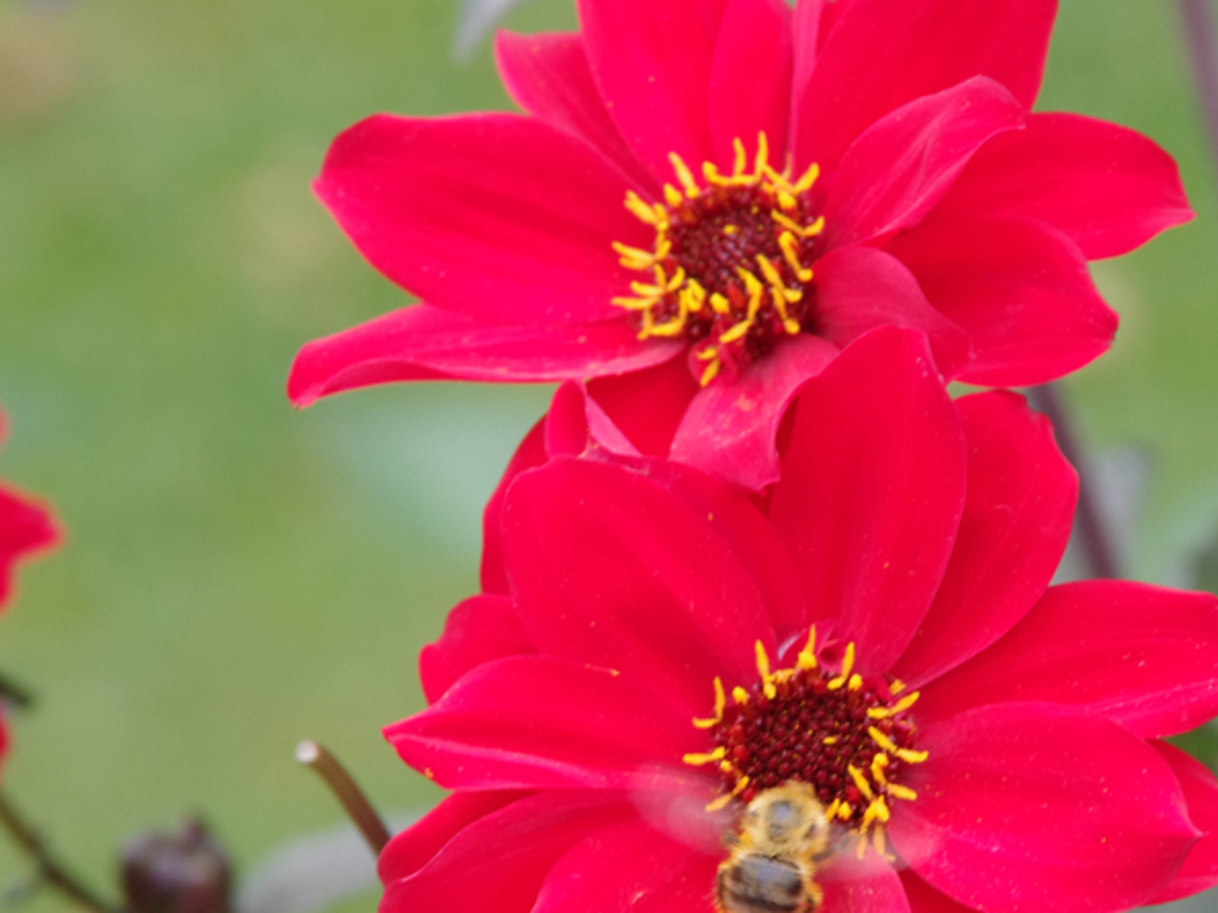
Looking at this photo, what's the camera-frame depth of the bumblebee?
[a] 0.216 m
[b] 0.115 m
[a] 0.216 m
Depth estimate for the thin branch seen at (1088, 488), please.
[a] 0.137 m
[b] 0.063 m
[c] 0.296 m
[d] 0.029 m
[c] 0.296 m
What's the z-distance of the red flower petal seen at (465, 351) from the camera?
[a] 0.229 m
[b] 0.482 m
[a] 0.229 m
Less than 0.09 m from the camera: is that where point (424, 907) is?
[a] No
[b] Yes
[a] No
